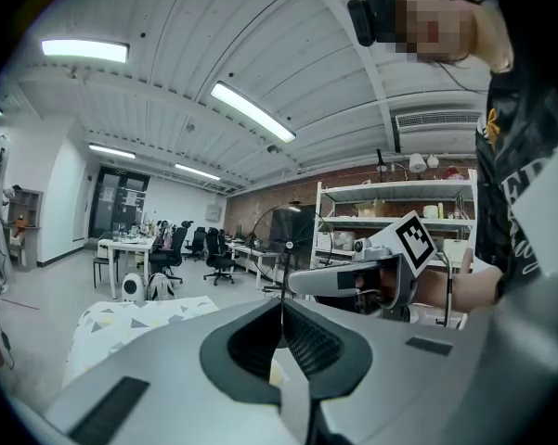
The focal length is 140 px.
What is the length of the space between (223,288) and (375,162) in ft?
12.213

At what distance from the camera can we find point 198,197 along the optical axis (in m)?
4.815

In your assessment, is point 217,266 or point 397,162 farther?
point 217,266

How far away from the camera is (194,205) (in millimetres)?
4731

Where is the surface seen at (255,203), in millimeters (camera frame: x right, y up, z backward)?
(-727, 601, -4353)

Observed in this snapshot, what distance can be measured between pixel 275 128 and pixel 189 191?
433.9cm

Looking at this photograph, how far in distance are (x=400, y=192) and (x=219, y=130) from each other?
3.112m

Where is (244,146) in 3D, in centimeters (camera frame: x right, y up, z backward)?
(-74.1, 164.5, -280.9)

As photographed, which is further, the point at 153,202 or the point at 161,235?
the point at 153,202

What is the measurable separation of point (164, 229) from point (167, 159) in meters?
1.816

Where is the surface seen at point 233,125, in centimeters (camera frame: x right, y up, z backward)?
(-76.5, 164.6, -206.3)

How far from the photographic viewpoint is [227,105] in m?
1.700

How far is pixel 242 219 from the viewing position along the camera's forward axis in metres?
4.694

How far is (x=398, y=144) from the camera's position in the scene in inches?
66.94

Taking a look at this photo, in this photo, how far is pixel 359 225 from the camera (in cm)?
190.3

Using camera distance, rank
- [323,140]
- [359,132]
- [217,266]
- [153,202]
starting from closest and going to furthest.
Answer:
[359,132]
[323,140]
[217,266]
[153,202]

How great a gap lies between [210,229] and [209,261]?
0.711 metres

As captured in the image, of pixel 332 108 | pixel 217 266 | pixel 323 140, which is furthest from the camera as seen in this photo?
pixel 217 266

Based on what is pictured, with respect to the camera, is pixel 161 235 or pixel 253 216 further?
pixel 253 216

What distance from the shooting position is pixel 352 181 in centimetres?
240.8

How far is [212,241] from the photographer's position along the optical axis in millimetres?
2824

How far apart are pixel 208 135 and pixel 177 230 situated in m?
1.992

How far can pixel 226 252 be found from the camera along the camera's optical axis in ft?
12.362
